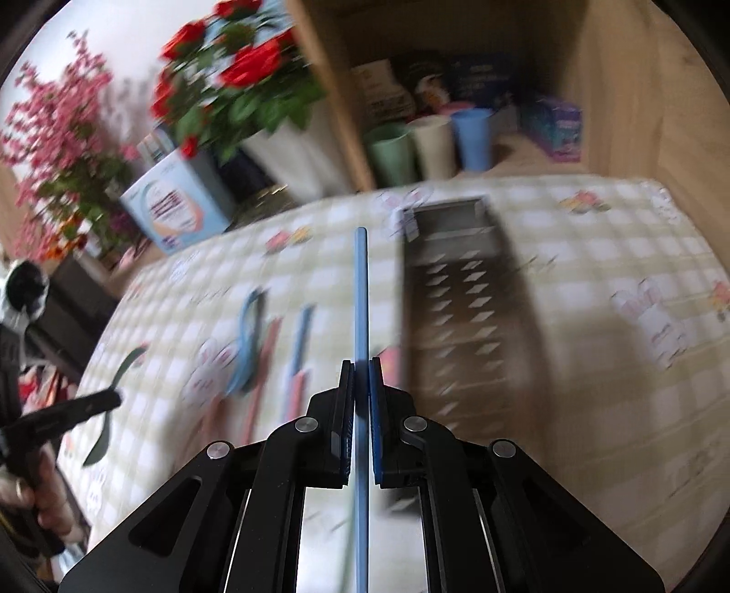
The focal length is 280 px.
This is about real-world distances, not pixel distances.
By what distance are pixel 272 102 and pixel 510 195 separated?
12.97 inches

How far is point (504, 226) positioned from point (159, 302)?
1.909ft

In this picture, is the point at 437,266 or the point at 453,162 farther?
the point at 453,162

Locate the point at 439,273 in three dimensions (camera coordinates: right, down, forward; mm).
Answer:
(79, -30, 275)

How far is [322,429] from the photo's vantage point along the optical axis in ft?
0.24

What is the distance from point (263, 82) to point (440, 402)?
1.330ft

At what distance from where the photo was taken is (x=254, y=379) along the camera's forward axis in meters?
0.26

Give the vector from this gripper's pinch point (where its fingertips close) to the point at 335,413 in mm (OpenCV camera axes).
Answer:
(-9, -3, -49)

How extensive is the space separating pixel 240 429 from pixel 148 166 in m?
0.77

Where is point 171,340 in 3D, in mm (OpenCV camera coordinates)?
(-284, 56, 352)

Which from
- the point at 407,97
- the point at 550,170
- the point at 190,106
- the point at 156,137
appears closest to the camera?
the point at 190,106

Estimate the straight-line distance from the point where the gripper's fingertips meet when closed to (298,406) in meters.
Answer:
0.12

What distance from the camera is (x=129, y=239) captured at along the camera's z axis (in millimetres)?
823

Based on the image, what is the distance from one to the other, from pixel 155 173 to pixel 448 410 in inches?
27.89

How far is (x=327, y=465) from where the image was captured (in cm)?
6.2

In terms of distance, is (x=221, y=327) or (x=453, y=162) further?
(x=453, y=162)

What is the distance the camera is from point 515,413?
0.17 meters

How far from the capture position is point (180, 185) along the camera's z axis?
499 millimetres

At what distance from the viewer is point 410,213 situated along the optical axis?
29.4cm

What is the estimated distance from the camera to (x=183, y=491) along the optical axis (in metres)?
0.04

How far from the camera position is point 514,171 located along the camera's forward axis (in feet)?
1.31

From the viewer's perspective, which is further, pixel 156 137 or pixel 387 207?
pixel 156 137

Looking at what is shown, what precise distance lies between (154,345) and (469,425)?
0.45 m

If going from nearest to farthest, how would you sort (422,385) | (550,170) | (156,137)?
(422,385), (550,170), (156,137)

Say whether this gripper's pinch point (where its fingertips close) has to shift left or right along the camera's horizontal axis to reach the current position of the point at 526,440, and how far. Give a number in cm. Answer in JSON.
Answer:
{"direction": "right", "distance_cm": 11.3}

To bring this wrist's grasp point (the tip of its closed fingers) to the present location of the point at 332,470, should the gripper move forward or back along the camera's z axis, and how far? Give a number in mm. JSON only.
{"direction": "back", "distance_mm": 69}

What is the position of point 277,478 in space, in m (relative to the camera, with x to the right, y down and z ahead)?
(-0.018, 0.039, 0.052)
